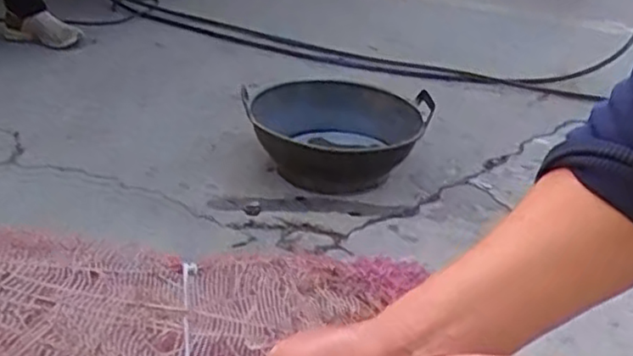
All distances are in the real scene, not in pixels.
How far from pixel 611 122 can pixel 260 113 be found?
43.70 inches

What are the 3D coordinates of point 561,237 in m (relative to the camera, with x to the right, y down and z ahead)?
(0.135, 0.033, 0.375)

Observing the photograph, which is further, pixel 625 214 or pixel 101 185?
pixel 101 185

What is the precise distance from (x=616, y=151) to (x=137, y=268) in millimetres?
665

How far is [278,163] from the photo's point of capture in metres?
1.382

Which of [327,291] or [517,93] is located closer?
[327,291]

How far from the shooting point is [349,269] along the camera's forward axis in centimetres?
104.1

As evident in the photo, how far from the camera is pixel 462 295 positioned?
38.8cm

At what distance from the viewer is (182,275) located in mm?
911

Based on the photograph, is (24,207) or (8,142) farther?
(8,142)

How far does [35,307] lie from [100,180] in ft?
2.029

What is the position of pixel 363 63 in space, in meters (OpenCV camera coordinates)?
(0.146, -0.356, 2.098)

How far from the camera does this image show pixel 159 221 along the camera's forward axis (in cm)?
117.7

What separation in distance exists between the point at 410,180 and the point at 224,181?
430 mm

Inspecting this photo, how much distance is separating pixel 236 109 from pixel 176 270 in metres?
0.894

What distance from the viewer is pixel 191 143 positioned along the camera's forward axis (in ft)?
5.156

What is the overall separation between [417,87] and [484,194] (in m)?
0.632

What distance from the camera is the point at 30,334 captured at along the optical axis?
703 mm

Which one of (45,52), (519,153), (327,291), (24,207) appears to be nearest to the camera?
(327,291)

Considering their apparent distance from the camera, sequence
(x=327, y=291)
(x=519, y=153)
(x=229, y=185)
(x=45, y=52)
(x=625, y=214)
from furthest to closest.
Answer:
1. (x=45, y=52)
2. (x=519, y=153)
3. (x=229, y=185)
4. (x=327, y=291)
5. (x=625, y=214)

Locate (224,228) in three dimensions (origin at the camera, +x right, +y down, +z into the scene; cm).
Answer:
(-16.8, 9.2, 124.0)

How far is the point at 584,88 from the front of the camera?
2014 millimetres

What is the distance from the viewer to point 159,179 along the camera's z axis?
1.368 m
